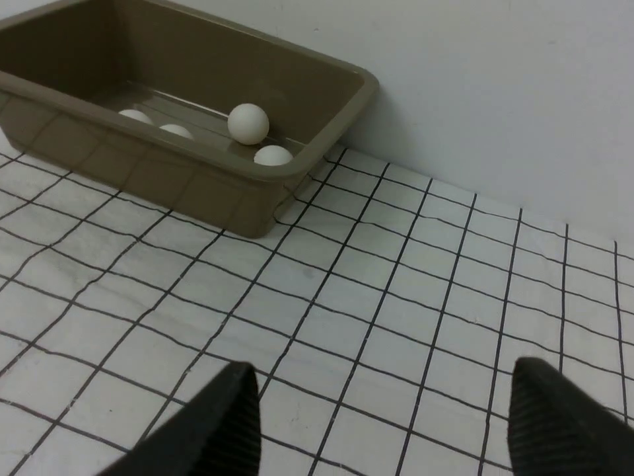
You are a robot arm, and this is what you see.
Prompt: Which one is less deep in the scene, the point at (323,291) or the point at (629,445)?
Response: the point at (629,445)

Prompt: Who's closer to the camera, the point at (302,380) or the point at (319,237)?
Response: the point at (302,380)

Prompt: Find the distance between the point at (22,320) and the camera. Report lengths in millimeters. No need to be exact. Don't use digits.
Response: four hundred one millimetres

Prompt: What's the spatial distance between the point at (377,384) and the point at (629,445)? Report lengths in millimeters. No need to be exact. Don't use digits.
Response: three hundred twenty-eight millimetres

